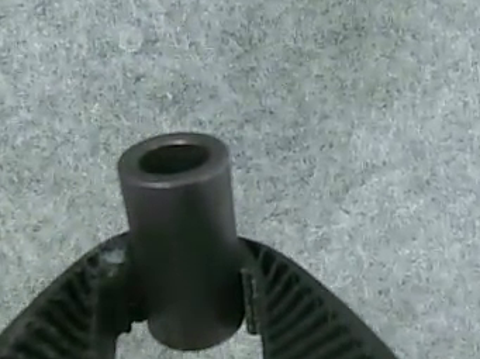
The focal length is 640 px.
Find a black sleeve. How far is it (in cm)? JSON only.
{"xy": [178, 230], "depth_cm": 11.4}
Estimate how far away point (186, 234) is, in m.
0.115
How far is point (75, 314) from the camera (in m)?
0.108
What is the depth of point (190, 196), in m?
0.112
